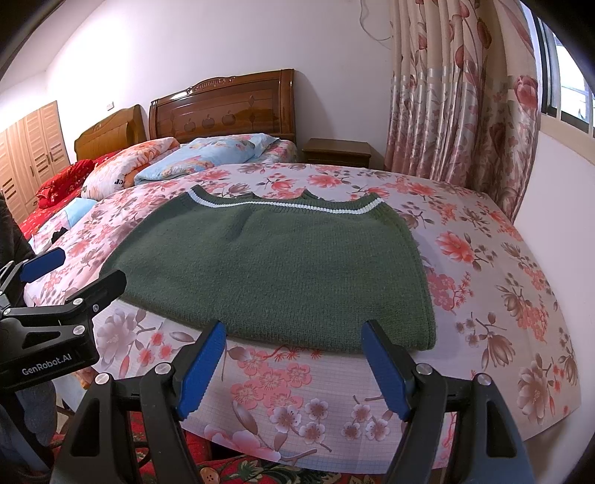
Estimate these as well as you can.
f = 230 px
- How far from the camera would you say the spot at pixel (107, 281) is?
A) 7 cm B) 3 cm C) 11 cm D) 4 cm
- C) 11 cm
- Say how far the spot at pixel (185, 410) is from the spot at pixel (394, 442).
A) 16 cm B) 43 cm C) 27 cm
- A) 16 cm
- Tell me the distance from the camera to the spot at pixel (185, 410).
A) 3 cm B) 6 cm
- B) 6 cm
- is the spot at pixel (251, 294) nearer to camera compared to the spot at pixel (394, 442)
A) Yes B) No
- B) No
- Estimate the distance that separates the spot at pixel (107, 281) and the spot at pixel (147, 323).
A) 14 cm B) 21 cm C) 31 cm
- A) 14 cm
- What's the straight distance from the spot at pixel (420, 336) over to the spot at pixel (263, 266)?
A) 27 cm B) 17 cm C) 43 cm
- B) 17 cm
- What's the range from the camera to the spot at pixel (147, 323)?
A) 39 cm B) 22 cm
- B) 22 cm
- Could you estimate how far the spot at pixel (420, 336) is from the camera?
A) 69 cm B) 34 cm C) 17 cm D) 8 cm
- C) 17 cm
